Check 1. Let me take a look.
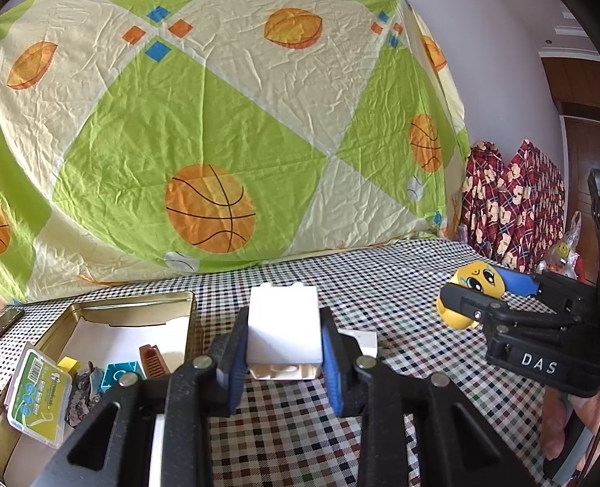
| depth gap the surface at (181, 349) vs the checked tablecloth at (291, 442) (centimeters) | 9.7 |
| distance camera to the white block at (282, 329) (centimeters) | 10.0 |
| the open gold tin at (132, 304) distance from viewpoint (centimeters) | 26.5 |
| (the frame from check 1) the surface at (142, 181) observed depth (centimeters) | 33.9 |
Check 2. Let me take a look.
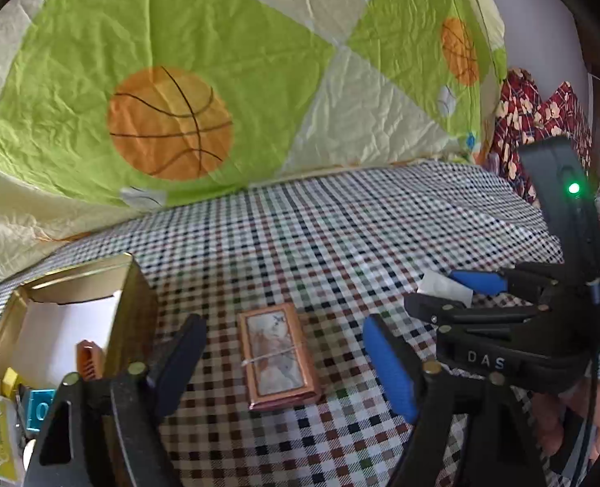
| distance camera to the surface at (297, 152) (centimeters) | 33.5 |
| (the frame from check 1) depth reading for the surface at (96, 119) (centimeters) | 27.0 |
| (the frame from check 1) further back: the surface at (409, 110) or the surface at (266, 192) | surface at (409, 110) |
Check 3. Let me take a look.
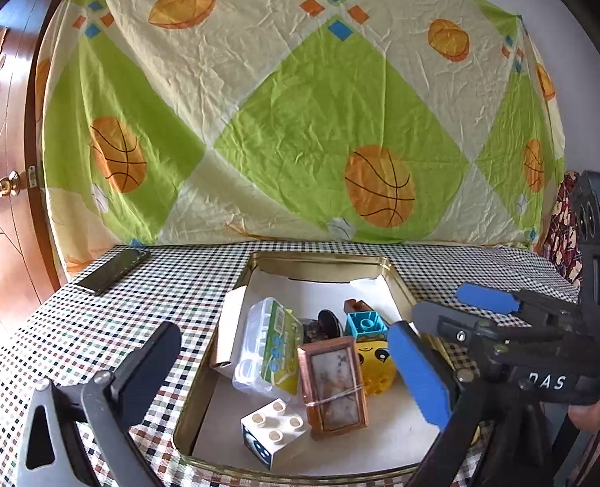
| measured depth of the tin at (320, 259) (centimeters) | 35.2 |
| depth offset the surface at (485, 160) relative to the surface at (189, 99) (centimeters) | 9.2 |
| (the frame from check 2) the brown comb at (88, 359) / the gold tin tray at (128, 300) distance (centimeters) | 6.5 |
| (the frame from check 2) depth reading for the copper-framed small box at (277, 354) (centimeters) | 14.1 |
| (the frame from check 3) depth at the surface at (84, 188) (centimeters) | 38.2 |
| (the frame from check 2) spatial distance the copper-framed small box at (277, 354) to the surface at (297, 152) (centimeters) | 27.7 |
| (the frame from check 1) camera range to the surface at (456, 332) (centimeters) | 25.5 |
